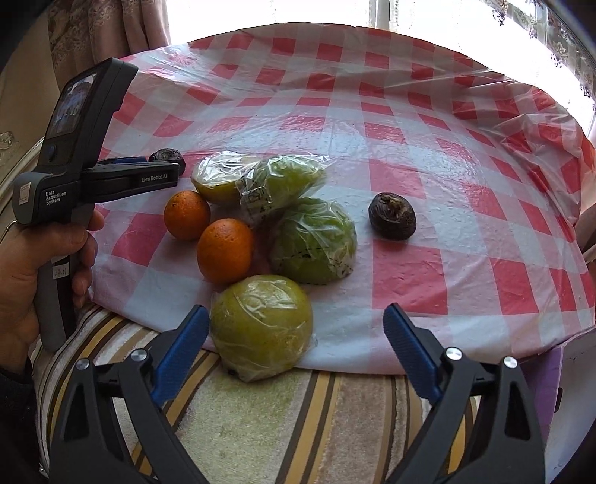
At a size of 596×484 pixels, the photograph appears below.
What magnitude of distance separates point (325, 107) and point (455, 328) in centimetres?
36.0

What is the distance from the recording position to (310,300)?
0.14 m

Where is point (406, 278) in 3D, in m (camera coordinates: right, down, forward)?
(0.075, 0.023, 0.144)

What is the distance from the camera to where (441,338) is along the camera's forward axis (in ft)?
0.37

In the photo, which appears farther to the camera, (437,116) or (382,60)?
(382,60)

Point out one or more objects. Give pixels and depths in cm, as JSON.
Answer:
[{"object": "bagged green fruit", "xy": [260, 326], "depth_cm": 10.2}]

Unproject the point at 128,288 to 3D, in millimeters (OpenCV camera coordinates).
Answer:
(-134, 35, 144)

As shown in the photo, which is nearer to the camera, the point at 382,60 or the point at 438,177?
the point at 438,177

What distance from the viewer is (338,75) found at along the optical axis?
1.302ft

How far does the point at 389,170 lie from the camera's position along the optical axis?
21.7 cm

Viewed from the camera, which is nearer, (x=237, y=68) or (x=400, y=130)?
(x=400, y=130)

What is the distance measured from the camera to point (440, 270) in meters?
0.14

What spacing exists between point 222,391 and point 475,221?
0.807 ft

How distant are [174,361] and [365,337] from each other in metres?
0.10

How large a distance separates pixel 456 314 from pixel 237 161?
0.20 meters

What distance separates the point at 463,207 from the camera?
18.4 cm

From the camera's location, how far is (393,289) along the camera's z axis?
0.458 ft

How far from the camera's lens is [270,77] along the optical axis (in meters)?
0.41
